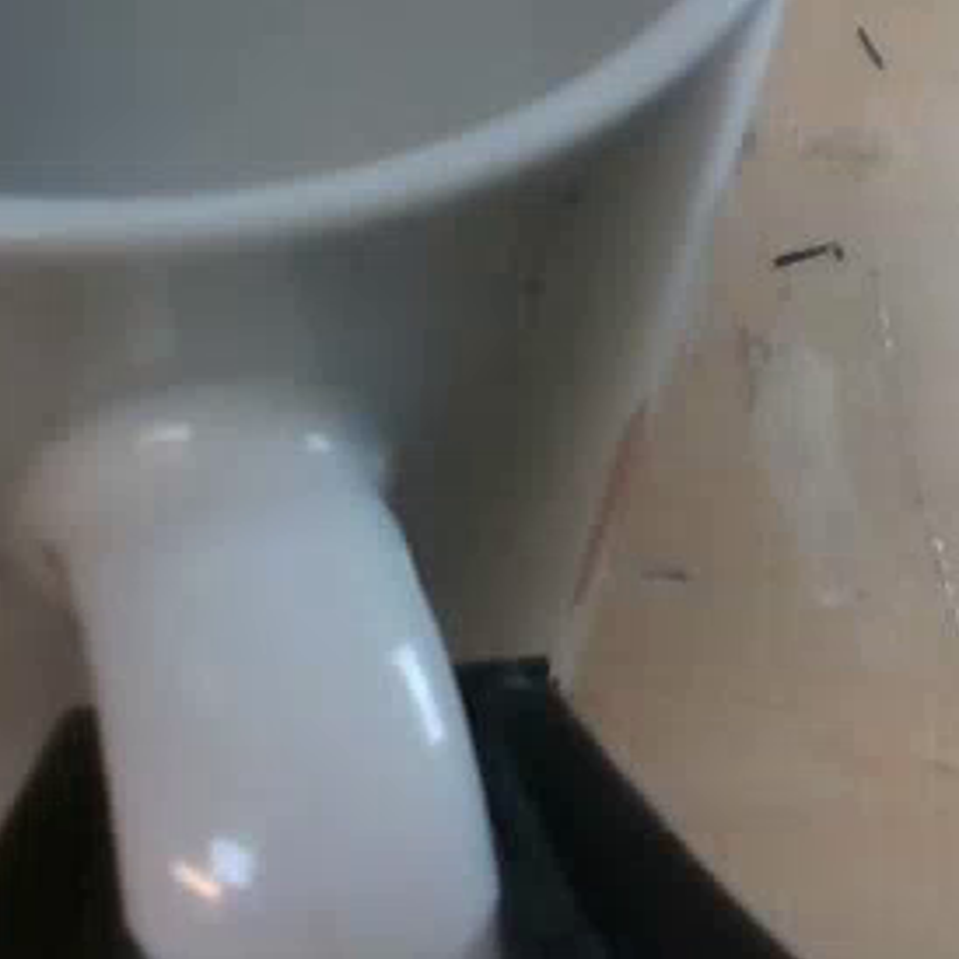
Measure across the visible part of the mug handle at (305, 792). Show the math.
Actual size ≈ 1.6 cm
Edges: (115, 831), (475, 758)
Apparent size = √((475 − 115)² + (831 − 758)²) = 367 px
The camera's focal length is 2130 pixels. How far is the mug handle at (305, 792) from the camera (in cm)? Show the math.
Distance from the camera = focal length × actual size ÷ apparent size = 2130 × 1.6 ÷ 367 = 9.3 cm
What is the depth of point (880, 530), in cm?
25.8
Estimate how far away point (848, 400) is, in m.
0.27
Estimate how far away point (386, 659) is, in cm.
9.4
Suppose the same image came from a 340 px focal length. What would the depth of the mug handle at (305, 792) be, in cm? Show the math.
Distance from the camera = focal length × actual size ÷ apparent size = 340 × 1.6 ÷ 367 = 1.5 cm
